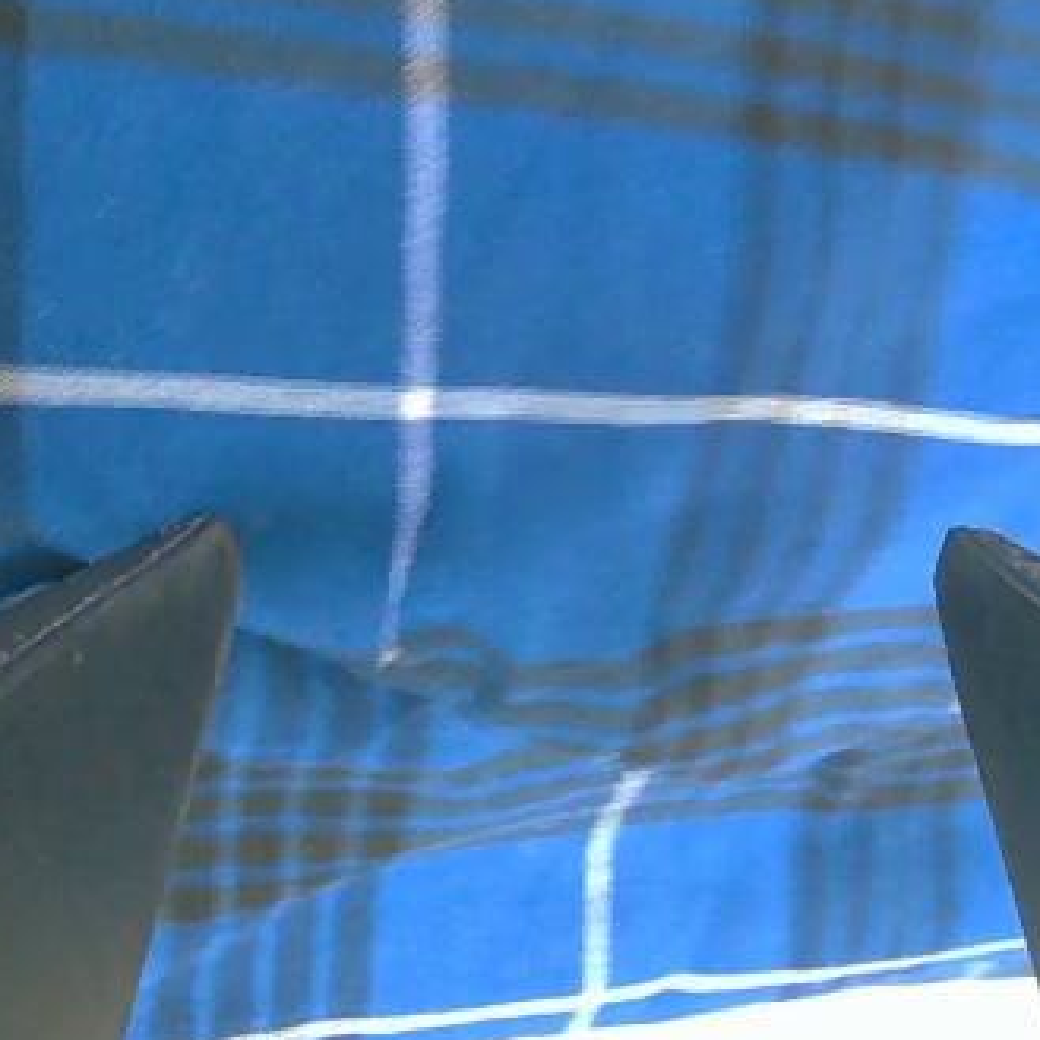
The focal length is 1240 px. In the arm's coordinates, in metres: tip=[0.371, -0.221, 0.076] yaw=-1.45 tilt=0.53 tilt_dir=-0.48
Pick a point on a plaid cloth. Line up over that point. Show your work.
Plaid cloth: pixel (608, 134)
Where the gripper would land: (529, 463)
Error right in the picture ≈ 0.013 m
Error up in the picture ≈ 0.043 m
Picture right, in the arm's axes = (cos(yaw), sin(yaw)) = (cos(-1.45), sin(-1.45)) = (0.121, -0.993)
Picture up, in the arm's axes = (-sin(yaw), cos(yaw)) = (0.993, 0.121)
Move = error right × picture right + error up × picture up = 0.013 × (0.121, -0.993) + 0.043 × (0.993, 0.121) = (0.044, -0.008) m
Target = tip + move = (0.371, -0.221) + (0.044, -0.008) = (0.415, -0.229) m
Distance to move = √(0.044² + (-0.008)²) = 0.045 m
Lined up before the move (within 0.02 m)? 0.045 ≥ 0.02, so no
